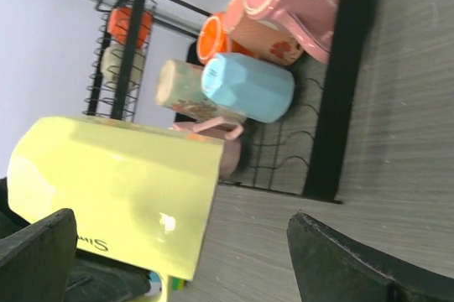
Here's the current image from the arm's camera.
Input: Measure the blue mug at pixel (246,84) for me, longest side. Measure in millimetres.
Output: I'd guess 129mm.
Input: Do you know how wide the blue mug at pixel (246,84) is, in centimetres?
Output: The blue mug at pixel (246,84): about 7.3cm.
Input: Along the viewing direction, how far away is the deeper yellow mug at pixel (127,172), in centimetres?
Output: That's 17.6cm.
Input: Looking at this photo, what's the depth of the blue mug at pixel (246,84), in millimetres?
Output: It's roughly 475mm from the lens.
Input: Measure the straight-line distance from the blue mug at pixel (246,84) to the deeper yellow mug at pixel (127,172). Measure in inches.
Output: Approximately 13.3in.
